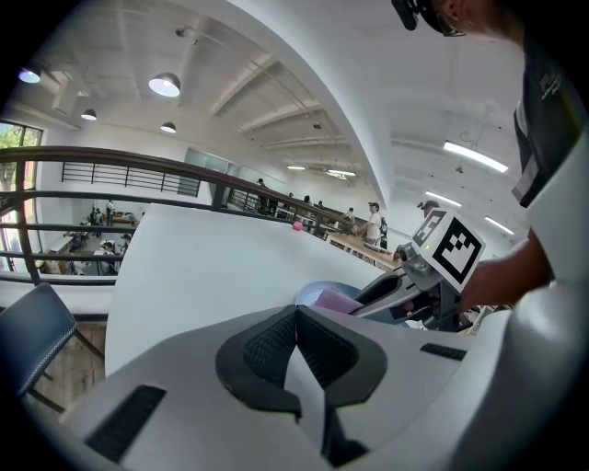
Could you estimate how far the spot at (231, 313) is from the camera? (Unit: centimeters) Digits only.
18.4
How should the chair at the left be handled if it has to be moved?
Lift it by its frame; avoid dragging it.
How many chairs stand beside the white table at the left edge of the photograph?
One chair.
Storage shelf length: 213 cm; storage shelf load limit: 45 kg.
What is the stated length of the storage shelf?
213 cm.
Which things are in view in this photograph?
A white table, a chair, a dark railing, ceiling lamps, people in the background and a device bearing black-and-white square markers are in view.
